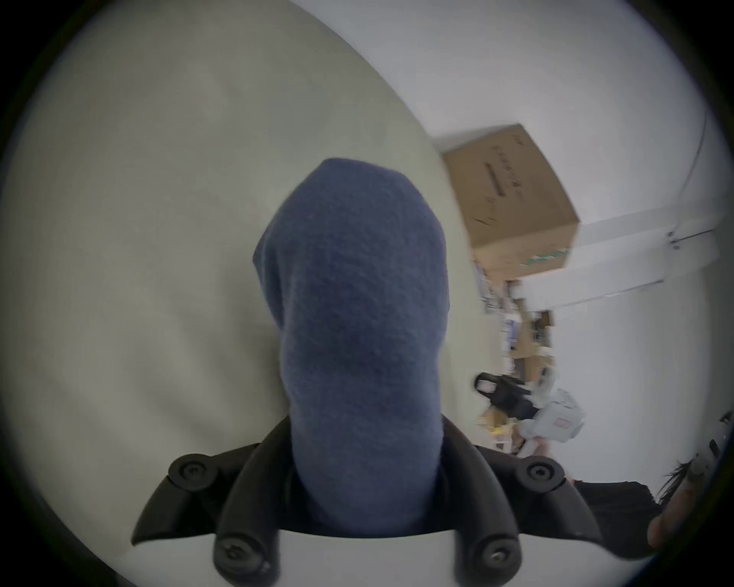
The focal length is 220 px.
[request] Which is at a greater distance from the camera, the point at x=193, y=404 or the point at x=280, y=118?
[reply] The point at x=280, y=118
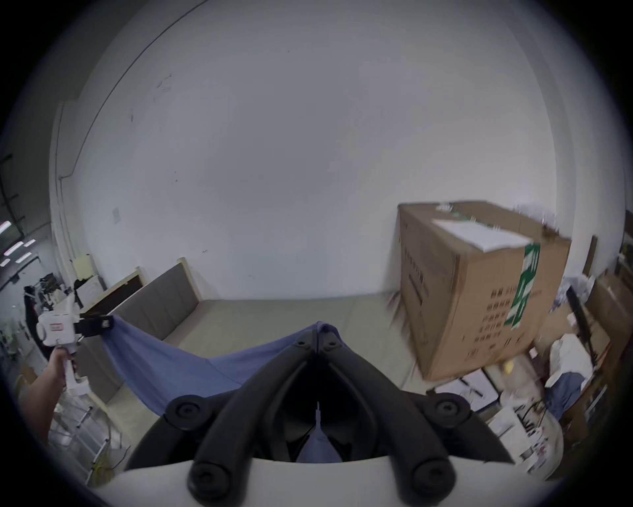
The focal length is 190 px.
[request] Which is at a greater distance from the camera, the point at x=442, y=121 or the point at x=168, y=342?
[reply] The point at x=168, y=342
